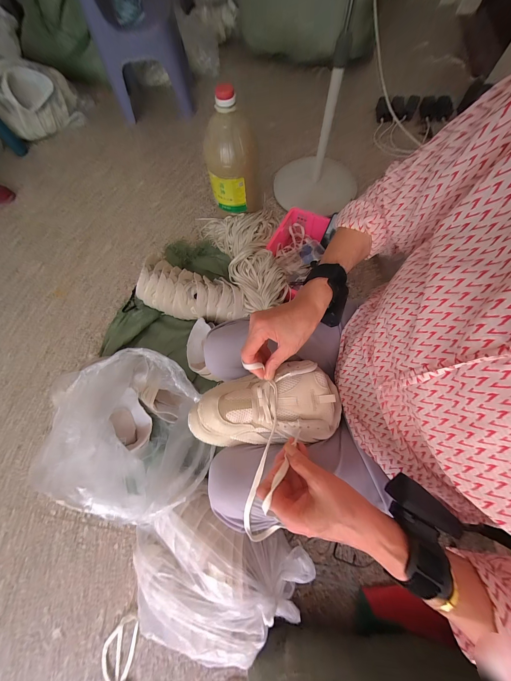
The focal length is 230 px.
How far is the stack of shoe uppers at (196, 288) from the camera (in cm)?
82.7
